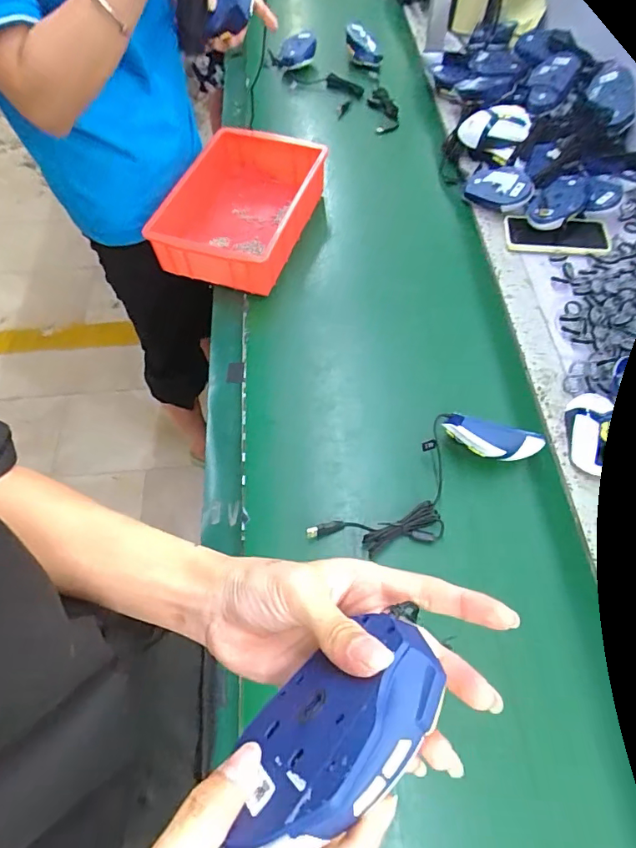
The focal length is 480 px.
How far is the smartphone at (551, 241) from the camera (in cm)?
77.9
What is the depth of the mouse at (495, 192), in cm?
82.5
